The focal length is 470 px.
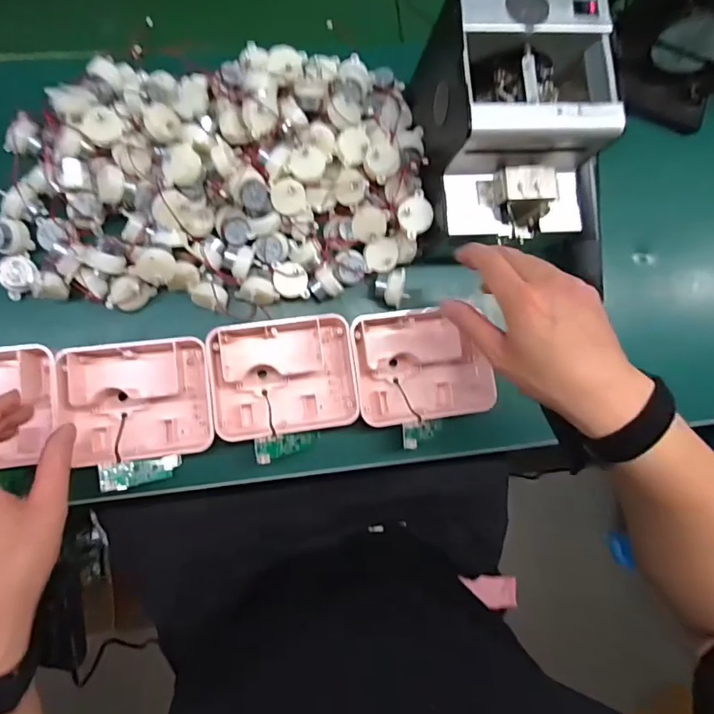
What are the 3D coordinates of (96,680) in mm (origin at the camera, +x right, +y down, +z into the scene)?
(-303, 368, 549)

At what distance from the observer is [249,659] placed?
50.2 cm

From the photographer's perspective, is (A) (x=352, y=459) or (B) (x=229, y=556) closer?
(A) (x=352, y=459)

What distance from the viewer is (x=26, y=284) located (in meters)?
0.402

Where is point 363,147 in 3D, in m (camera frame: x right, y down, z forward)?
(0.003, -0.193, 0.423)

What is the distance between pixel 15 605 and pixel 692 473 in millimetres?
458

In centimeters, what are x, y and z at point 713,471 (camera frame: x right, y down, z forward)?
(24.0, 7.6, 34.8)

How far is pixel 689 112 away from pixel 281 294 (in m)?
0.488

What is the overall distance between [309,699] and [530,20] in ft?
2.120

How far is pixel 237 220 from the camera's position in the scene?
427 millimetres

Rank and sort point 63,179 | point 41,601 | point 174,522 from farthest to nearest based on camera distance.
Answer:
point 174,522, point 63,179, point 41,601

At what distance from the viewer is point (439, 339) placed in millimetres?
480

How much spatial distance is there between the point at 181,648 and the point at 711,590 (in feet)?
1.529

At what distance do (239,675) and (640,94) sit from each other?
2.463 ft

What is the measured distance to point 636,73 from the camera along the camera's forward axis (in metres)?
0.503

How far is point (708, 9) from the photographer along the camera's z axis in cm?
42.8

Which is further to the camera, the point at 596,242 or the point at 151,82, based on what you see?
the point at 596,242

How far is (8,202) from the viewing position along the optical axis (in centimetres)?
39.8

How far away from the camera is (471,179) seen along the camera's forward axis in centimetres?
41.3

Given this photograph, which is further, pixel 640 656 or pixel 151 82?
pixel 640 656

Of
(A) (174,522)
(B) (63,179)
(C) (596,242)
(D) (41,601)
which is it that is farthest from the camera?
(A) (174,522)

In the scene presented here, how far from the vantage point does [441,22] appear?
378 mm

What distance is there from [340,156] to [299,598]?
46.8 centimetres
